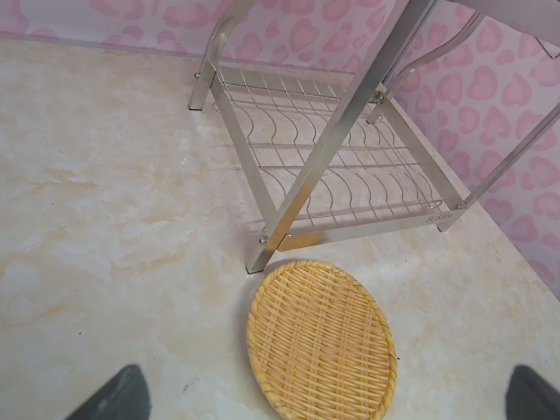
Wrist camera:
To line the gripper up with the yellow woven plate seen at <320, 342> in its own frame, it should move 0.2 in left and 10.1 in down.
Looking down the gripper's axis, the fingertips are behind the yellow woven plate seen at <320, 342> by 9.0 in.
